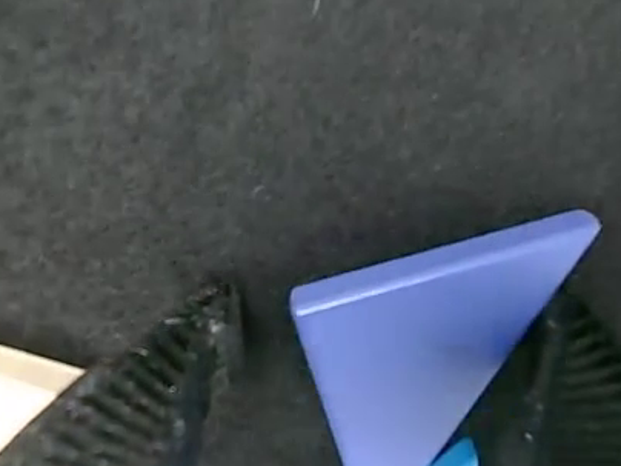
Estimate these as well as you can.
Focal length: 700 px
Prompt: What is the distance between the spot at pixel 79,129 and the blue triangle at 420,345, measured point to point (centimeters)? Tell me briefly.
Response: I get 6.3 cm.

Prompt: What's the distance from my viewpoint to the spot at pixel 381,40 (centimeters)? Tell me briefly.
Response: I'd estimate 10.2 cm.

Prompt: What's the camera's distance to the spot at pixel 501,83 (centimeters)? Tell me briefly.
Response: Around 10.5 cm.

Prompt: How far from the camera would you say the spot at pixel 446,443 is (centimeters)? Tell me briefly.
Response: 12.7 cm or so.

Prompt: What's the depth to the spot at pixel 79,129 (centimeters)? Tell me briefly.
Response: Depth: 10.5 cm.

Prompt: The blue triangle at 420,345 is how far from the camera (centimeters)? Tell me briefly.
Response: Looks like 11.1 cm.

Prompt: Find the distance between the spot at pixel 517,176 and the camera. (in centimeters) Tell me briefly.
Response: I'd say 11.0 cm.

